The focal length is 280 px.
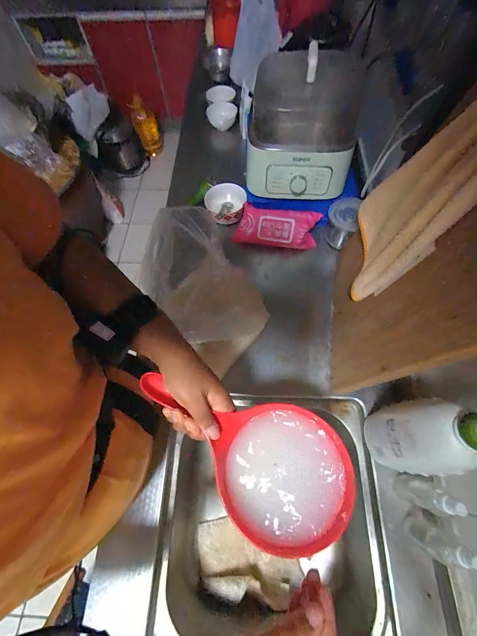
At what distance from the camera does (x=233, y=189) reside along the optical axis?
0.73m

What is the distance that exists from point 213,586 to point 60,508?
475mm

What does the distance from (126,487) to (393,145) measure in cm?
74.6

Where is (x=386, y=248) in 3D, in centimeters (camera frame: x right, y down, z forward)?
(22.6, -10.6, 42.2)

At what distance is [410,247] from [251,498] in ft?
1.23

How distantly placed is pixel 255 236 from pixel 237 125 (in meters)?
0.51

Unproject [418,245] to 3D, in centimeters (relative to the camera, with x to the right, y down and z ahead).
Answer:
(23.2, -9.4, 35.5)

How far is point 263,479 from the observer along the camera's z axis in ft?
1.11

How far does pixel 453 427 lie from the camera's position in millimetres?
310

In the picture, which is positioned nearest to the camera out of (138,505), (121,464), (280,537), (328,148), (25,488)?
(25,488)

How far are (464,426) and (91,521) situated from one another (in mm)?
421

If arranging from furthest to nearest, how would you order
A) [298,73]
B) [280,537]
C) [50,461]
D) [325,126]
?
[325,126], [298,73], [280,537], [50,461]

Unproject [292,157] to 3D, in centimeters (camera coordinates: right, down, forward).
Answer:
(11.1, -32.8, 56.3)

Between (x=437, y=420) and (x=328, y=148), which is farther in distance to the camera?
(x=328, y=148)

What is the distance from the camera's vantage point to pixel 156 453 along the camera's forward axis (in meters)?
0.51

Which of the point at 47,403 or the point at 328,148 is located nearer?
the point at 47,403

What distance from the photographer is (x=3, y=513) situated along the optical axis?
0.19 meters

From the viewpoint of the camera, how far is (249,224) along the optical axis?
2.189 ft

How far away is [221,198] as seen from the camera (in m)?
0.77

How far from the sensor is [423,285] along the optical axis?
0.36 m

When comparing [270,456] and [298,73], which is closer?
[270,456]

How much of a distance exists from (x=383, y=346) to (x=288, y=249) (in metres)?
0.37

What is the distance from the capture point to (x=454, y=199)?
30.6 cm
